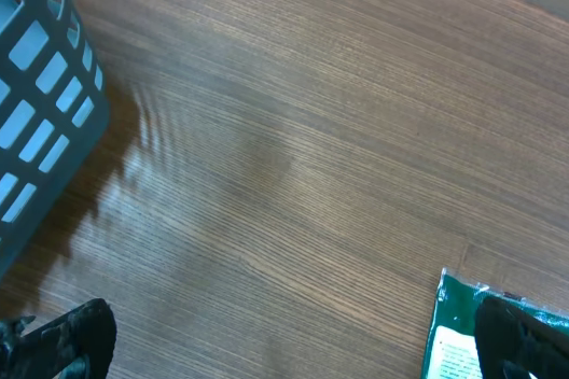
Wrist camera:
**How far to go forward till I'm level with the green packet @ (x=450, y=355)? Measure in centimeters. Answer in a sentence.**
It's 10.9 cm.

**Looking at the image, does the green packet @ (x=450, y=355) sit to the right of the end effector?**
Yes

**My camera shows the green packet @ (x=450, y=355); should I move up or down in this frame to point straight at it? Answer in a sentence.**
Nudge it down.

